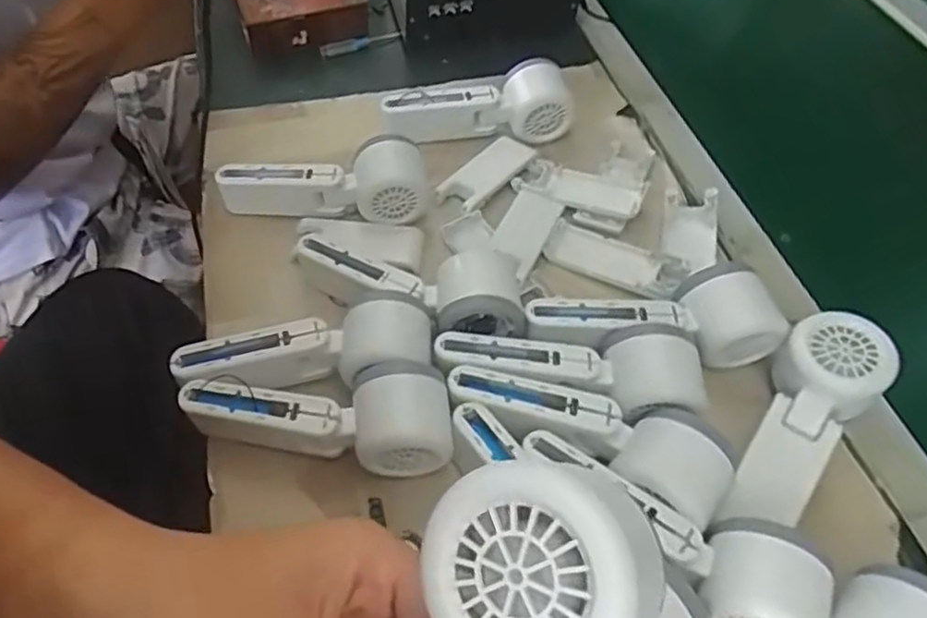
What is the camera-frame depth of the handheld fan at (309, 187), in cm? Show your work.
Edge pixels: (227, 210), (426, 172)
True size parallel to the image plane: about 16.4 cm
Apparent size = sqrt((426 - 227)^2 + (210 - 172)^2) = 203 px
Focal length: about 680 px
Depth = focal length * true size / apparent size = 680 * 16.4 / 203 = 54.9 cm
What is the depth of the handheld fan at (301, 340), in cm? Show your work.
Edge pixels: (178, 382), (431, 320)
True size parallel to the image plane: about 17.1 cm
Apparent size = sqrt((431 - 178)^2 + (382 - 320)^2) = 260 px
Depth = focal length * true size / apparent size = 680 * 17.1 / 260 = 44.7 cm
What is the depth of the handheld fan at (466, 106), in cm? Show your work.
Edge pixels: (384, 132), (568, 87)
True size parallel to the image plane: about 16.8 cm
Apparent size = sqrt((568 - 384)^2 + (132 - 87)^2) = 189 px
Depth = focal length * true size / apparent size = 680 * 16.8 / 189 = 60.4 cm
